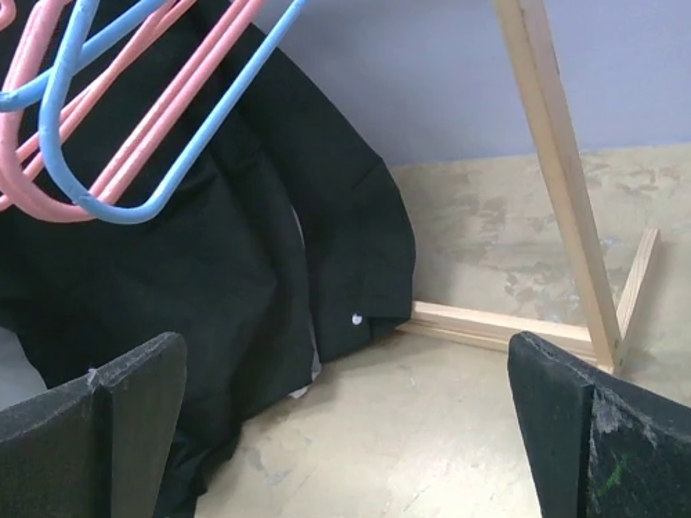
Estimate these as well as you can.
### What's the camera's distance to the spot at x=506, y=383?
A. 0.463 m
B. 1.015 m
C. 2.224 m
A. 0.463 m

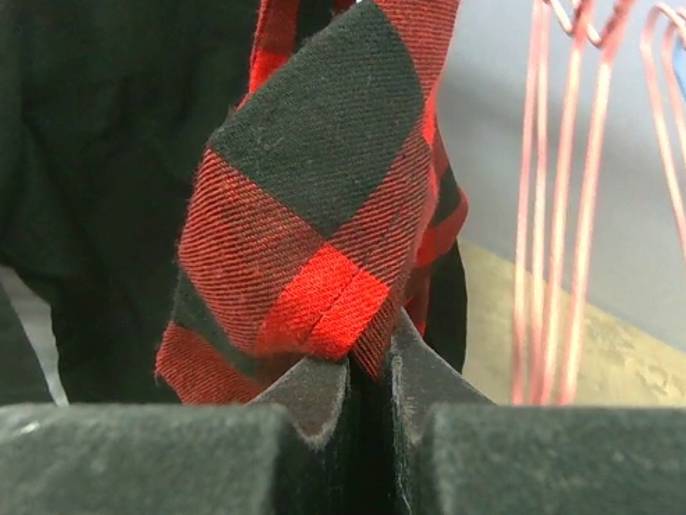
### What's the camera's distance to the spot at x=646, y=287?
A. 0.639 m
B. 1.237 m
A. 0.639 m

